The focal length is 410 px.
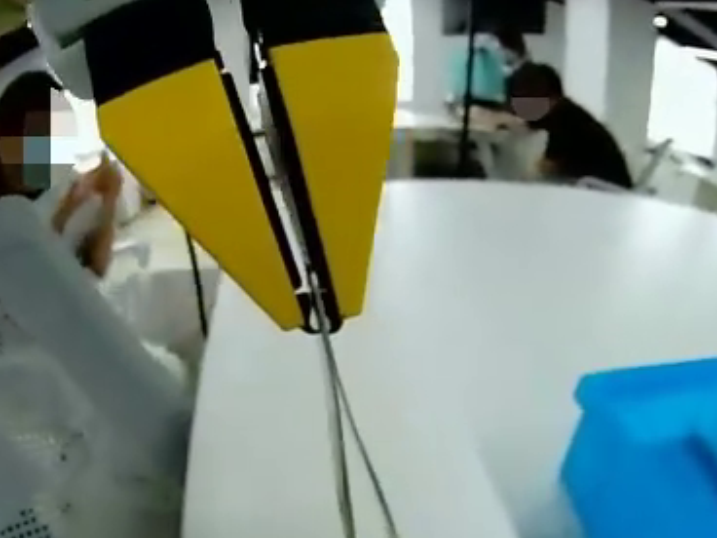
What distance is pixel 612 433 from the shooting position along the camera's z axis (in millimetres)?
118

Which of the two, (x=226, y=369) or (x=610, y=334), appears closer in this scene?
(x=226, y=369)

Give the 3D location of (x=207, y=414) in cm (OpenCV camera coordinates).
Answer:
(-8.2, 7.4, 20.1)

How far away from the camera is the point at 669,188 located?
242.1 cm

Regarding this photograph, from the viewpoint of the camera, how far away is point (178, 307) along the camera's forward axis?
855mm

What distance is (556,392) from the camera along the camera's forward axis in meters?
0.208

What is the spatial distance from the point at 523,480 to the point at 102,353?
20.8cm

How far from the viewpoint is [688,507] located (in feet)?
0.404

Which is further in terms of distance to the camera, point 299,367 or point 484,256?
point 484,256

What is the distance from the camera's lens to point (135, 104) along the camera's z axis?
0.171 ft

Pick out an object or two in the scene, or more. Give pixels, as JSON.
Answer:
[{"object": "thin metal tweezers", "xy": [343, 466]}]

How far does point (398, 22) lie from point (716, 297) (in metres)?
3.823

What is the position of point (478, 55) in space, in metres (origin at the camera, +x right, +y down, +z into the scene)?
(0.504, -0.999, 1.642)

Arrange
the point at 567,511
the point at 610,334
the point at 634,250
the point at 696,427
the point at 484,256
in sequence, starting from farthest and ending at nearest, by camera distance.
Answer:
1. the point at 634,250
2. the point at 484,256
3. the point at 610,334
4. the point at 696,427
5. the point at 567,511

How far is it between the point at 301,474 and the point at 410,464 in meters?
0.050

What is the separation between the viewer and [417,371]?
230 mm

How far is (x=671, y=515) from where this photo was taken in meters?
0.080

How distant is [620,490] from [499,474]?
0.202ft
